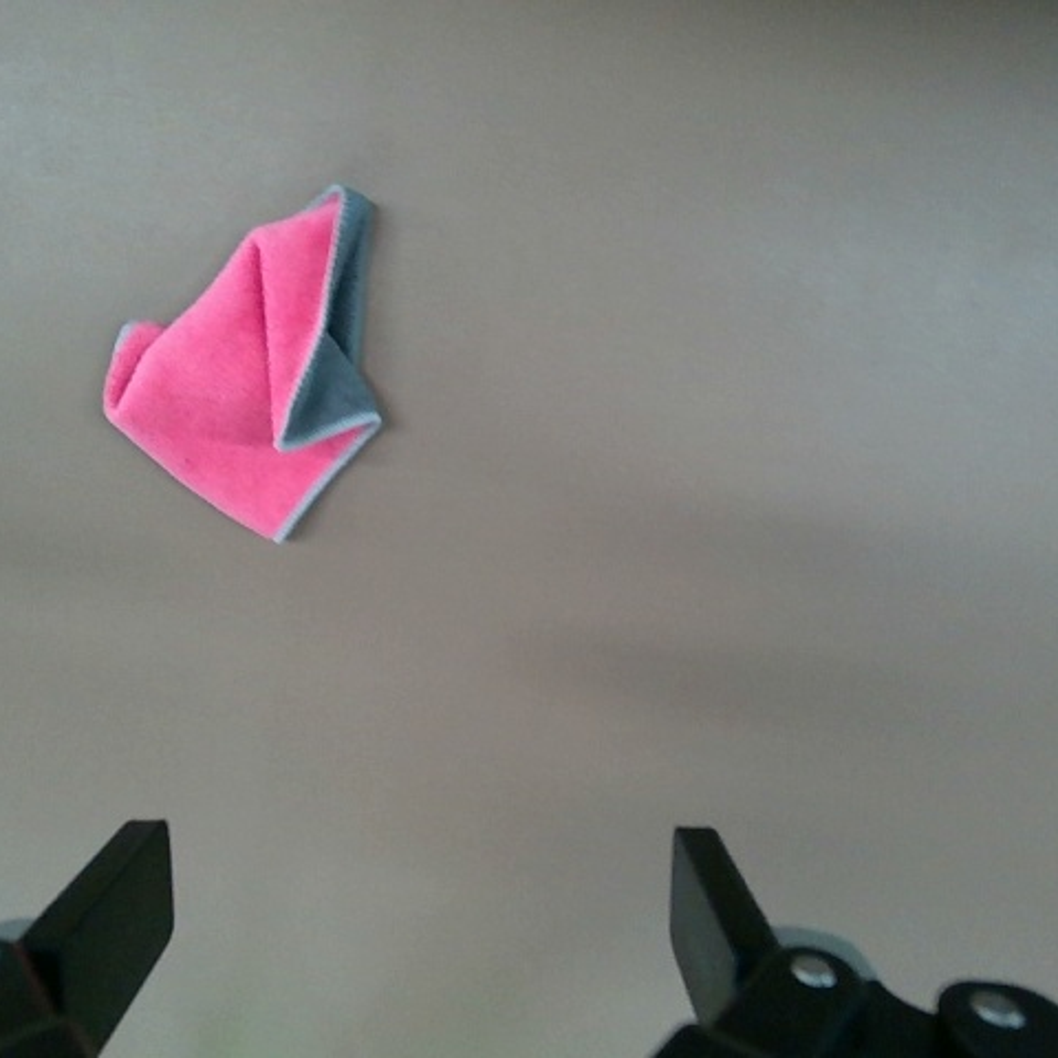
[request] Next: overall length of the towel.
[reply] 17.8 cm
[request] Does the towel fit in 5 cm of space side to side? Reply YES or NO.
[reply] NO
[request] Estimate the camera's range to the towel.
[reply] 49.2 cm
